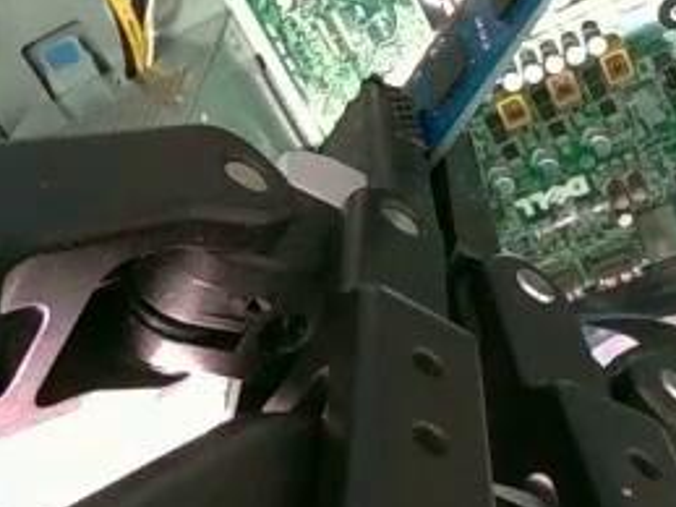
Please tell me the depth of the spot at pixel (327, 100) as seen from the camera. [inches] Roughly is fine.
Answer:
14 in.
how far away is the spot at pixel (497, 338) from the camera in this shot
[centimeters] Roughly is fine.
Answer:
12 cm.
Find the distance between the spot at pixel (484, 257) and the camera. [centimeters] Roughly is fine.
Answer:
13 cm.
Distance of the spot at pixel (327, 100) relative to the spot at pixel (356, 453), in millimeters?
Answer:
285 mm.
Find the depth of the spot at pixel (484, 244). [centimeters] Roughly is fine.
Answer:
14 cm.
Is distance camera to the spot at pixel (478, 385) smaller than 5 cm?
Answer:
No.
